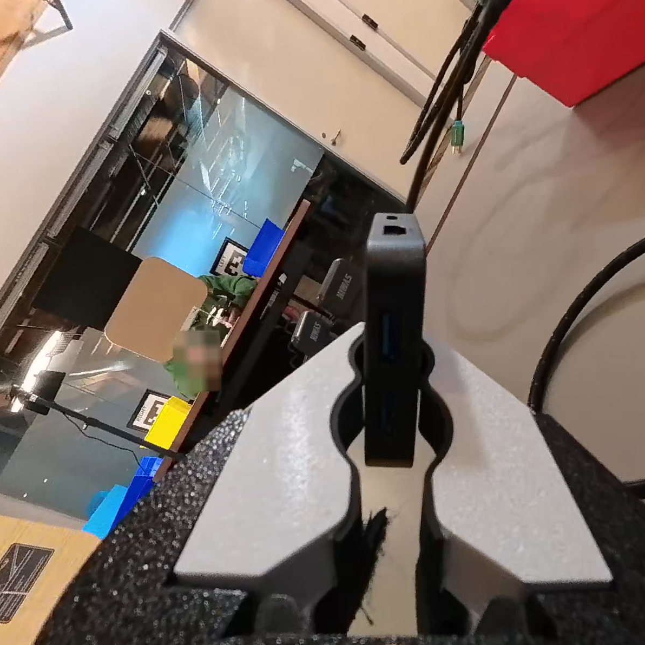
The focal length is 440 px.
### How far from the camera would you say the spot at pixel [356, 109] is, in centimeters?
roughly 432.8cm

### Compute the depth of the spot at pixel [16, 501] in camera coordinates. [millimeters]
roughly 3568mm

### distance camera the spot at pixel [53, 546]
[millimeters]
roughly 474mm

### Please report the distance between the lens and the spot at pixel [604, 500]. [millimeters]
roughly 66mm

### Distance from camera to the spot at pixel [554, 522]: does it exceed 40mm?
yes

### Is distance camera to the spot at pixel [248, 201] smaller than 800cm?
yes

